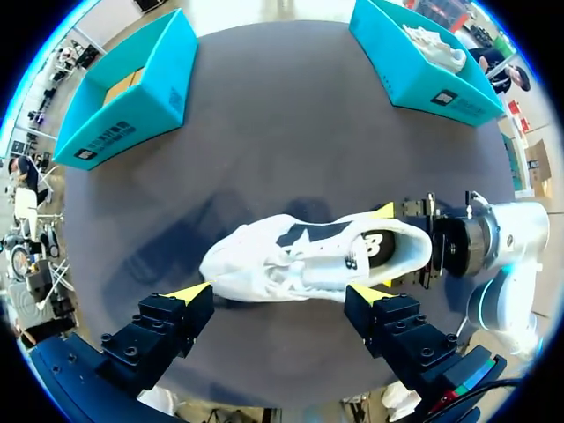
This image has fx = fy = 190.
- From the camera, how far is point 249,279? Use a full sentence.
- The camera is separated from point 249,279 by 19.7 cm.
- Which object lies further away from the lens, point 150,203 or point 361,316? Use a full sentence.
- Of point 150,203 and point 361,316, the more remote from the camera is point 150,203.
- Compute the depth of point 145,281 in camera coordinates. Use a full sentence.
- In camera coordinates, point 145,281 has a depth of 28.1 cm.
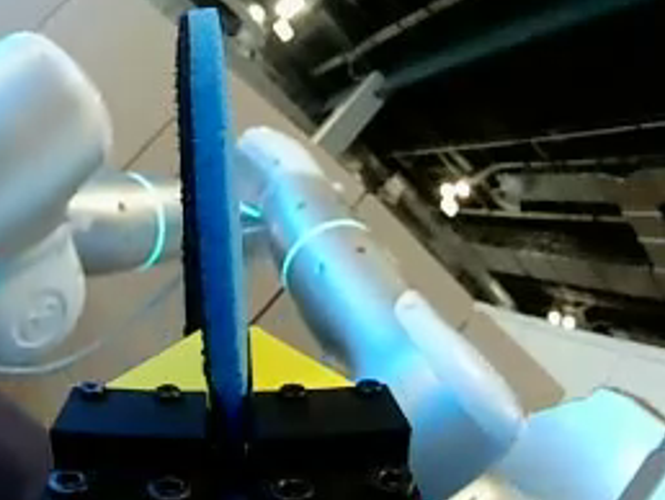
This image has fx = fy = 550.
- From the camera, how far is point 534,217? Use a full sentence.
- The camera is separated from point 534,217 by 889.0 cm.
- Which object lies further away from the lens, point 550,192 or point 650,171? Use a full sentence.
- Of point 550,192 and point 650,171, the more remote from the camera is point 550,192.
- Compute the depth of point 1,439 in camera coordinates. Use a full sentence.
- In camera coordinates, point 1,439 has a depth of 77.2 cm.
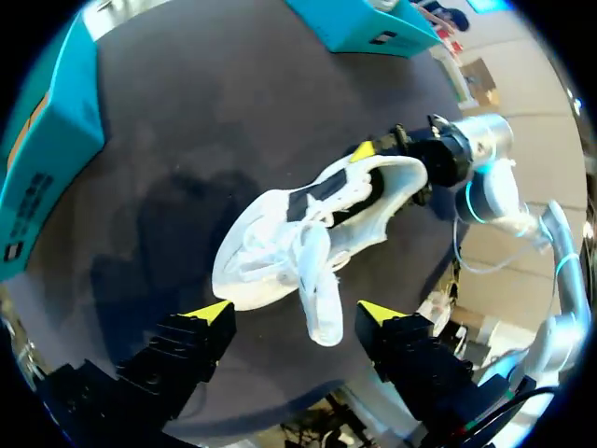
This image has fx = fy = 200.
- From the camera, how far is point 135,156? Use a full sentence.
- The camera is separated from point 135,156 by 17.8 cm.
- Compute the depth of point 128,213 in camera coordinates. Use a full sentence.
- In camera coordinates, point 128,213 has a depth of 18.3 cm.
